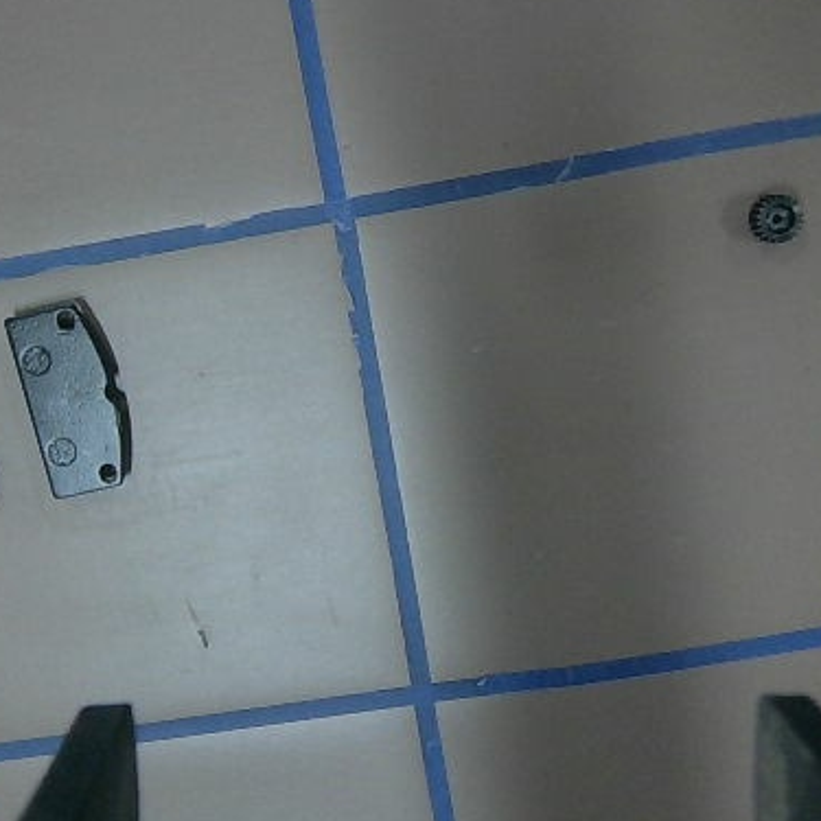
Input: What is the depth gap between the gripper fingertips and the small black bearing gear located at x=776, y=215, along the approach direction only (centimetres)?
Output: 29.9
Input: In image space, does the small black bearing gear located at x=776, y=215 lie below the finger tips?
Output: no
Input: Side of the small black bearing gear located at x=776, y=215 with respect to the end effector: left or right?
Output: right
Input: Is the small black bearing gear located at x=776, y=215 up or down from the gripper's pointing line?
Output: up
